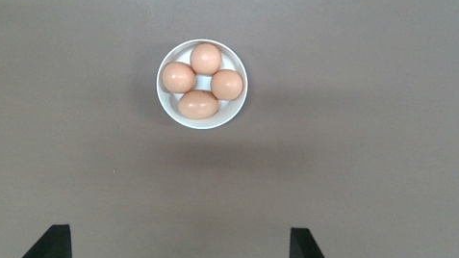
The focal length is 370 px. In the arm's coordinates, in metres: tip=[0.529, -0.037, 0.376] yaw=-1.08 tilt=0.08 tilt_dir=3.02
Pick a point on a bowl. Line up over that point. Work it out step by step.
Bowl: at (203, 84)
Where the gripper would land: (208, 99)
Gap right in the image ≈ -0.009 m
Gap up in the image ≈ 0.015 m
Image right, in the arm's axes = (cos(yaw), sin(yaw)) = (cos(-1.08), sin(-1.08)) = (0.471, -0.882)
Image up, in the arm's axes = (-sin(yaw), cos(yaw)) = (0.882, 0.471)
Move = gap right × image right + gap up × image up = -0.009 × (0.471, -0.882) + 0.015 × (0.882, 0.471) = (0.009, 0.015) m
New position = tip + move = (0.529, -0.037) + (0.009, 0.015) = (0.538, -0.022) m
Length of the move = √(0.009² + 0.015²) = 0.017 m
Lined up to begin with (within 0.02 m)? 0.017 < 0.02, so yes
